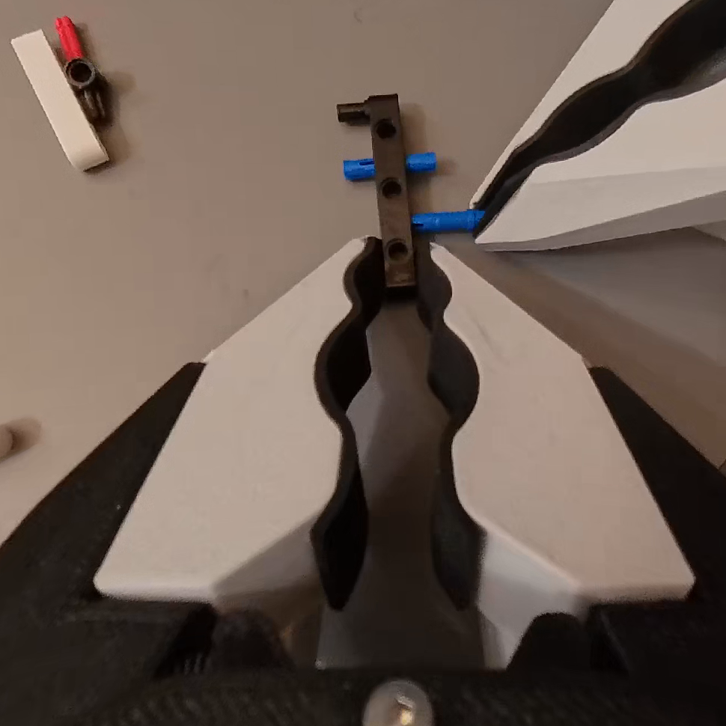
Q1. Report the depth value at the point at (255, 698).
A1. 5.5 cm

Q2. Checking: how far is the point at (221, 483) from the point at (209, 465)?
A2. 0.4 cm

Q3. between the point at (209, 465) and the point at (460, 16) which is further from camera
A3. the point at (460, 16)

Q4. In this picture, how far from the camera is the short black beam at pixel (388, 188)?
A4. 15.1 cm

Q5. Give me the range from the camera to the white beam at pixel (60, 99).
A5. 14.8 cm

